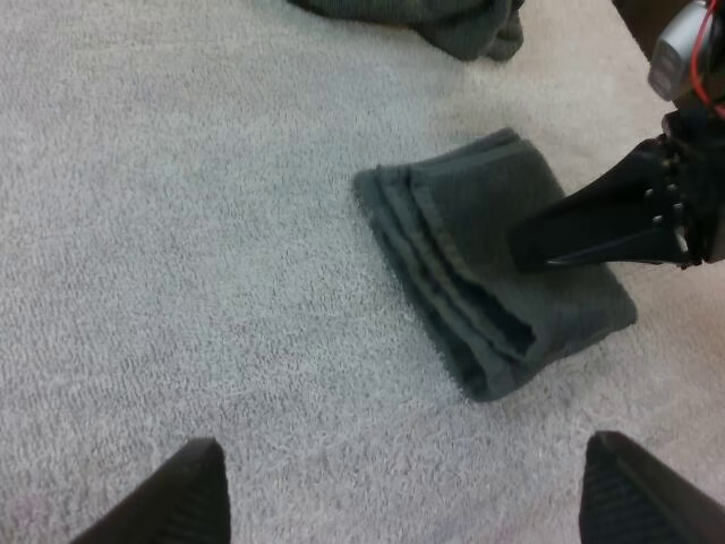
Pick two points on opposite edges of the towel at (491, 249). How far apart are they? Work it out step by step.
True span ≈ 13.6 cm
Endpoints: (439, 158), (554, 359)
Apparent span = sqrt((554 - 439)^2 + (359 - 158)^2) = 232 px
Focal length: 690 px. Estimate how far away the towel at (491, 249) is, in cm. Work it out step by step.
Distance = focal length * true span / apparent span = 690 * 13.6 / 232 = 40.4 cm
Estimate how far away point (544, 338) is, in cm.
37.2
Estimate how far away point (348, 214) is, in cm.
38.7
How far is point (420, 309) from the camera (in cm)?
37.5
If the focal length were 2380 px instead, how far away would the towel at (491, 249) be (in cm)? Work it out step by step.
Distance = focal length * true span / apparent span = 2380 * 13.6 / 232 = 139.5 cm
